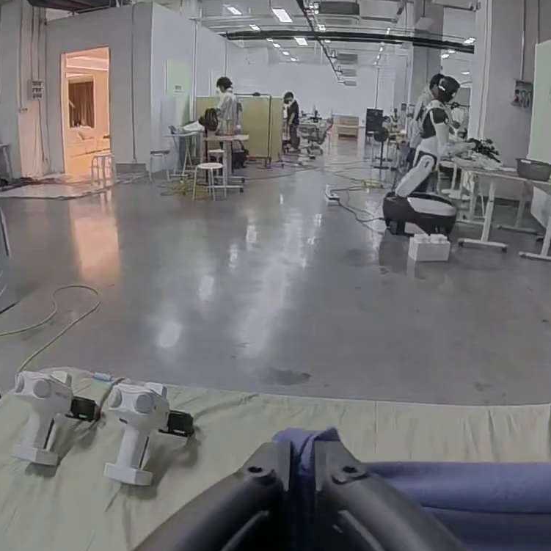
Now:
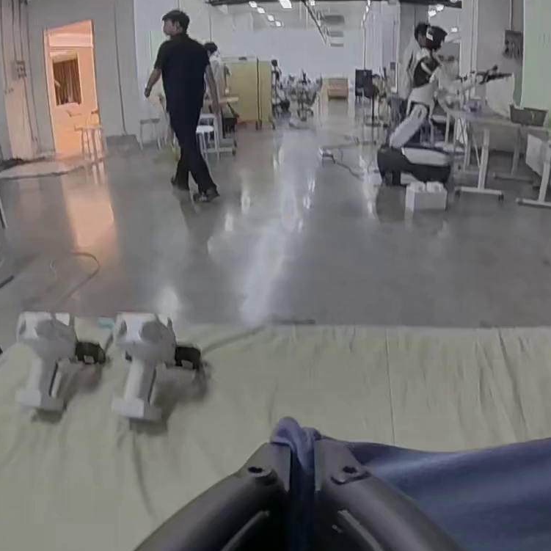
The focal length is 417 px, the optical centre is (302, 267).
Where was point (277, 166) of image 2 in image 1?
[283, 206]
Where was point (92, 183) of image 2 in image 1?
[99, 211]
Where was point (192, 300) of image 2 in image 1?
[190, 344]
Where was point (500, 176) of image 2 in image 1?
[505, 227]
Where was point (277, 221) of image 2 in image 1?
[280, 265]
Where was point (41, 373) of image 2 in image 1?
[37, 427]
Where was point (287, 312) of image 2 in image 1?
[284, 364]
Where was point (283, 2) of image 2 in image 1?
[299, 39]
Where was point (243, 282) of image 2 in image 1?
[242, 328]
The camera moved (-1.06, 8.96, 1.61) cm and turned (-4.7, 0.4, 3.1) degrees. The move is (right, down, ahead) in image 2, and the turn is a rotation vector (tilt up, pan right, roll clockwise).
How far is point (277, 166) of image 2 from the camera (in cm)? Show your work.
Match in image 1: (283, 206)
Lens distortion: small
Without the rotation = (283, 206) rotated by (4.7, -0.4, -3.1) degrees = (276, 172)
Disparity in y = 172 - 166 = 6 px, too small to triangulate
Depth ≈ 461.4 cm
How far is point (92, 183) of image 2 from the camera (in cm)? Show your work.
Match in image 1: (99, 211)
Lens distortion: too large to triangulate
Depth ≈ 429.6 cm
